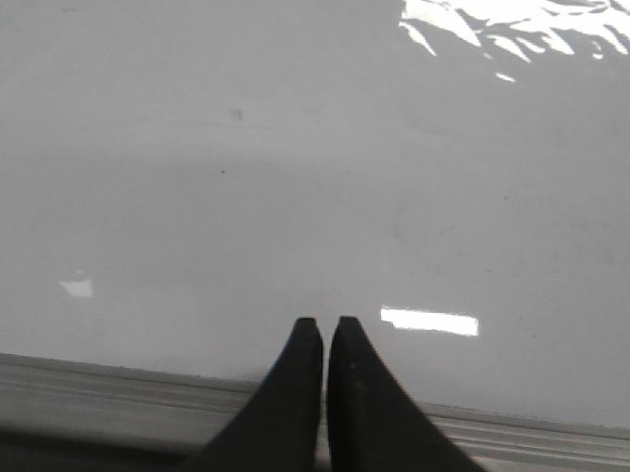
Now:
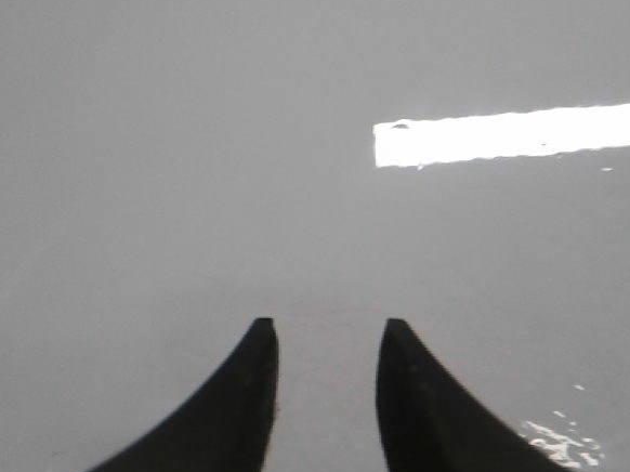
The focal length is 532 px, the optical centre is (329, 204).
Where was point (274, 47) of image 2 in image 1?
out of view
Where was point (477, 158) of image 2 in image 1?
out of view
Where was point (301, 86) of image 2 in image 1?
out of view
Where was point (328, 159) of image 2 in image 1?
out of view
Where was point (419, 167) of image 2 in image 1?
out of view
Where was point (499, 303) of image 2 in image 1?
out of view
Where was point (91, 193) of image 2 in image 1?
out of view
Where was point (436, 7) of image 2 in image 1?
out of view
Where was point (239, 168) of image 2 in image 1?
out of view
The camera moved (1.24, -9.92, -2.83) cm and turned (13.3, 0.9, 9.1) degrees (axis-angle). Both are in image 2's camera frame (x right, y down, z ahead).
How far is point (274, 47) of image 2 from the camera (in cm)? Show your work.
In image 1: out of view, so can't triangulate
Estimated depth ≈ 25.2 cm
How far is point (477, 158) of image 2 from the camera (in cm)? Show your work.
In image 1: out of view, so can't triangulate
Estimated depth ≈ 23.4 cm
